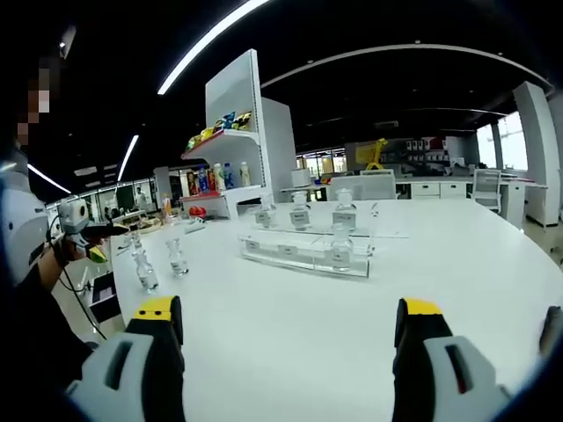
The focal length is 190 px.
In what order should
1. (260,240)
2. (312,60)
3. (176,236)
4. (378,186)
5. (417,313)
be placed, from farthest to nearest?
(312,60) > (378,186) > (176,236) > (260,240) > (417,313)

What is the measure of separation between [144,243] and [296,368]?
93.5 cm

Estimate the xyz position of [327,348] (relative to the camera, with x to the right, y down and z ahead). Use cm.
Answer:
(4.6, 16.4, 17.4)

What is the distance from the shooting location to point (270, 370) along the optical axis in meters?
0.150

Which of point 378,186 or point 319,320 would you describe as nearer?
point 319,320

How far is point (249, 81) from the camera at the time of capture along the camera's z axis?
45.65 inches

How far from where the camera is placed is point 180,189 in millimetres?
6797

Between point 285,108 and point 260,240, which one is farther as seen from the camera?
point 285,108

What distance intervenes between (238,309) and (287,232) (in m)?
0.220

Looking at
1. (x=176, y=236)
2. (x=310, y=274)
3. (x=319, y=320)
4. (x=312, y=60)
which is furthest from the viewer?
(x=312, y=60)

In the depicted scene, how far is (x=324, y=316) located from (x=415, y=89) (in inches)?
183.59

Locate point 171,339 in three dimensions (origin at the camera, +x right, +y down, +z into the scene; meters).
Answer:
(-0.058, 0.064, 0.062)

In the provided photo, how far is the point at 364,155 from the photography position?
97.56 inches

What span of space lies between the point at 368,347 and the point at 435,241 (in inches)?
14.81

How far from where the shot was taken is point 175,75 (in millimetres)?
1605

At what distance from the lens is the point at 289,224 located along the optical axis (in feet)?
1.502

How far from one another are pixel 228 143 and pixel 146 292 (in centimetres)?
113.1

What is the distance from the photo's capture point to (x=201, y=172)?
3.922 ft

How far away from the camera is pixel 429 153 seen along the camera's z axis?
12.600 ft

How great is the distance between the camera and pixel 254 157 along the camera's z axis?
1271 millimetres

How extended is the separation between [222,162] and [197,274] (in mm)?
1216

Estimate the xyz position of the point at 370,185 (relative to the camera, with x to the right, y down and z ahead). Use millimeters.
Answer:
(532, -172, 1118)
